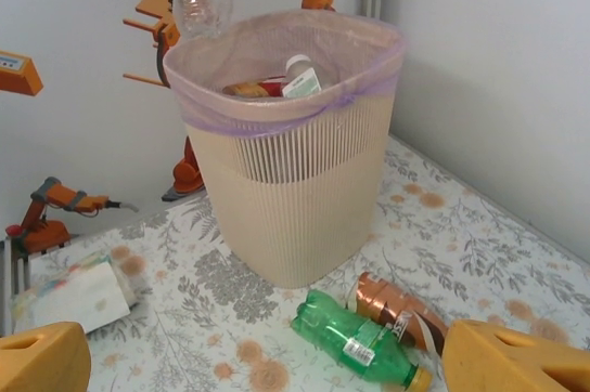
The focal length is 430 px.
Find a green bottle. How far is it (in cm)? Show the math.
Position in the image: (360, 344)
Endpoints: (301, 305), (428, 388)
Span in the image = sqrt((428 - 301)^2 + (388 - 305)^2) = 152 px
True span: about 15.9 cm
Depth = focal length * true span / span in the image = 430 * 15.9 / 152 = 45.0 cm
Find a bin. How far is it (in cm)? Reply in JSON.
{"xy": [292, 166], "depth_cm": 45.6}
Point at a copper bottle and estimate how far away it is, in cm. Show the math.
Position in the image: (384, 302)
Endpoints: (391, 328), (413, 297)
Span in the image = sqrt((413 - 391)^2 + (328 - 297)^2) = 38 px
True span: about 4.5 cm
Depth = focal length * true span / span in the image = 430 * 4.5 / 38 = 50.9 cm
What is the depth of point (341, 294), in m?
0.584
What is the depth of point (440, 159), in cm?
84.1
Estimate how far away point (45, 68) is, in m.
0.625
